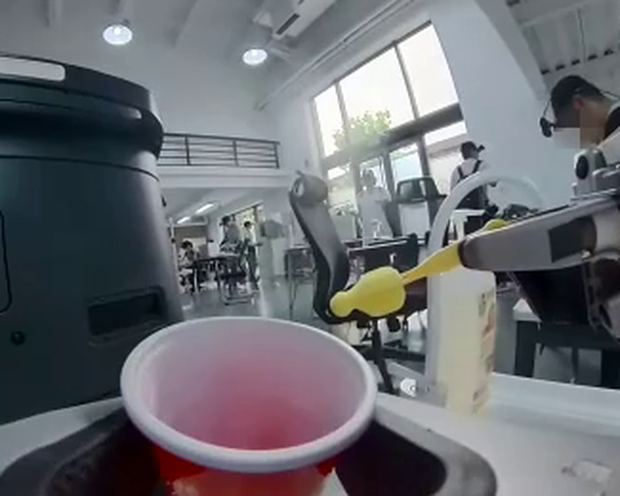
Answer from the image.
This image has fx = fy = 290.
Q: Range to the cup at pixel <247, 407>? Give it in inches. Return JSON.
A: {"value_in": 4.5}
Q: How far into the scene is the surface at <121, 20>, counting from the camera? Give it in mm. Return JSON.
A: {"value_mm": 3598}
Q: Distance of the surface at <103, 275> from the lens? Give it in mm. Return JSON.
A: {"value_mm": 307}
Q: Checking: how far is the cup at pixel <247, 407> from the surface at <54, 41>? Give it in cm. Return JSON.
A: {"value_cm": 637.2}
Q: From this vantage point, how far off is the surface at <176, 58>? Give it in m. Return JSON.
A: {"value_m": 4.808}
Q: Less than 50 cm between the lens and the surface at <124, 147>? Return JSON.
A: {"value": true}
